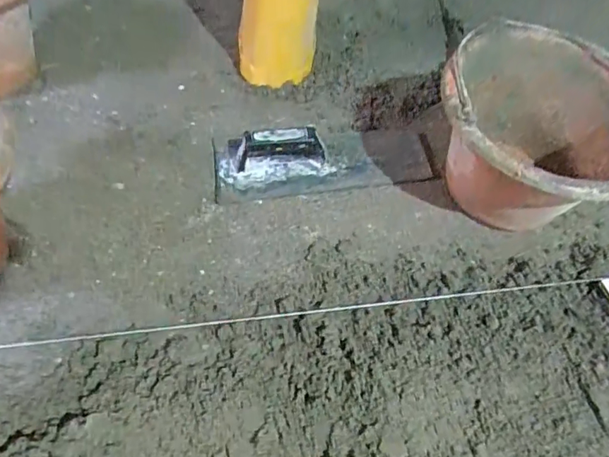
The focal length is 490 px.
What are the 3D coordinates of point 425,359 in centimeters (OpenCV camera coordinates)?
(12.2, 13.2, 49.3)

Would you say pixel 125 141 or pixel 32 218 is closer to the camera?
pixel 32 218

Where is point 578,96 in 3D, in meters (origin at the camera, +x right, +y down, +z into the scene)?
(0.342, -0.164, 0.609)

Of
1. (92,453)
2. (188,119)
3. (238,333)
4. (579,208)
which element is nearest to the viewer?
(92,453)

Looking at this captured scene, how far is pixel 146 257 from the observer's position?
58.2cm

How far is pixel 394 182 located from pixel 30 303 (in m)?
0.466

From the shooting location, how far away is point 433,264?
1.919 feet

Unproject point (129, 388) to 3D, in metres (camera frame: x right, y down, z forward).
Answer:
(-0.163, 0.149, 0.455)

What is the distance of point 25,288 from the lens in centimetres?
55.0

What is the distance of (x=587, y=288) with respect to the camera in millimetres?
566

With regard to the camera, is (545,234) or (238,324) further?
(545,234)

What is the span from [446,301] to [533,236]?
17.0 centimetres

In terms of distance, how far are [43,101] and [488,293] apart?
703 millimetres

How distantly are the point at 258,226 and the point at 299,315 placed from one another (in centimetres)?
14.4

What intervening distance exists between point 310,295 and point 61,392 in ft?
0.867

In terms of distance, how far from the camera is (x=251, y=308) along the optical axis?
52.8 centimetres

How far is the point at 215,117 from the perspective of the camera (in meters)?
0.755

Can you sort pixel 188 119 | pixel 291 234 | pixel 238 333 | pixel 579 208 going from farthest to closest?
pixel 188 119, pixel 579 208, pixel 291 234, pixel 238 333

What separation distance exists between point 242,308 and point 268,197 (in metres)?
0.175

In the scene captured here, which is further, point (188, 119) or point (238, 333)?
point (188, 119)

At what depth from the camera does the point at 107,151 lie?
0.712 metres

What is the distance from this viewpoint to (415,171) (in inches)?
26.64

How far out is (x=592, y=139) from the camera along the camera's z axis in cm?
63.2
